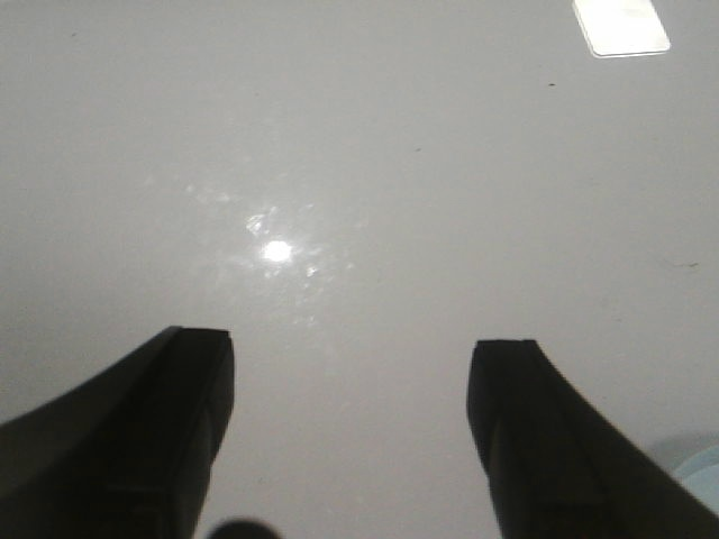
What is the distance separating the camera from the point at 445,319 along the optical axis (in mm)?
456

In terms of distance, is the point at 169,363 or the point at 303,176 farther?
the point at 303,176

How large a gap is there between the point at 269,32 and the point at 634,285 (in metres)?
0.44

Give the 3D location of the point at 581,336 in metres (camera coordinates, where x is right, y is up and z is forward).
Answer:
(0.180, -0.075, 0.452)

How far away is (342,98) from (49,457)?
0.52 meters

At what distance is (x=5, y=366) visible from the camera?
43.0 centimetres

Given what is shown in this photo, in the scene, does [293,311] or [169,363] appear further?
[293,311]

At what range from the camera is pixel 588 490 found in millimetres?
73

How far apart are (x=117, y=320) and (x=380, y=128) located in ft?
0.96

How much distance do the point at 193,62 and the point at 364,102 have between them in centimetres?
18.2

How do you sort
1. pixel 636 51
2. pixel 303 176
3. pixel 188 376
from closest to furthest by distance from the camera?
pixel 188 376 → pixel 303 176 → pixel 636 51

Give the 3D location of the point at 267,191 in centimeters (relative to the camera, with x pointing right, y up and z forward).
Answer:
(-8.5, 4.9, 50.5)

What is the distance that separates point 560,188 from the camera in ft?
1.69

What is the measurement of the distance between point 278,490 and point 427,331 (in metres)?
0.16

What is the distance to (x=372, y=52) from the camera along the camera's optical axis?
0.58 m

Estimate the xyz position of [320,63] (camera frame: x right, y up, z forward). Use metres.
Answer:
(-0.041, 0.188, 0.574)

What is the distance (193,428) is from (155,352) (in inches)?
0.90

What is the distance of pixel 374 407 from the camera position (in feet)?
1.39

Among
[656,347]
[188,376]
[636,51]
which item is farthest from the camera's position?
[636,51]

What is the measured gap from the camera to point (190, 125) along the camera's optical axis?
1.758ft

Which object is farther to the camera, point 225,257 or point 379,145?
point 379,145

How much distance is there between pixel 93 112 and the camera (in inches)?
21.23

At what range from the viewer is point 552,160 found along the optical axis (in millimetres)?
528
